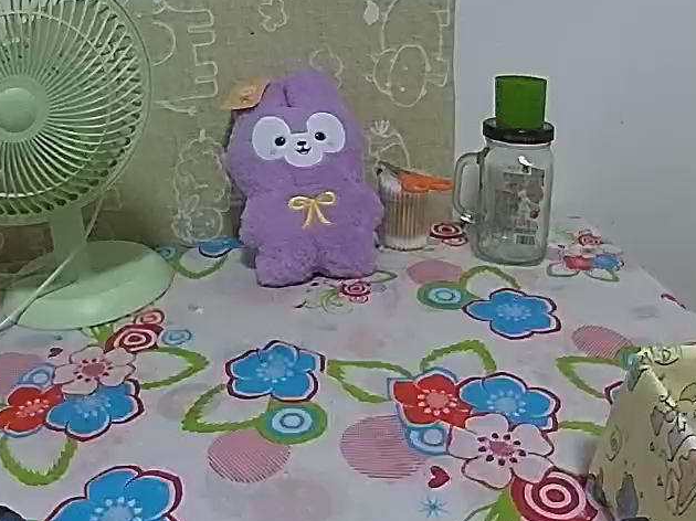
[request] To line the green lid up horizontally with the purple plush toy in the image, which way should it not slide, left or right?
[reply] right
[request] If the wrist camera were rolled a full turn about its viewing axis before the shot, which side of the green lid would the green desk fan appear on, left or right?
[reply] left
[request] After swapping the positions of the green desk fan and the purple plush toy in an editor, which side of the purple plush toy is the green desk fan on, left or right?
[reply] right
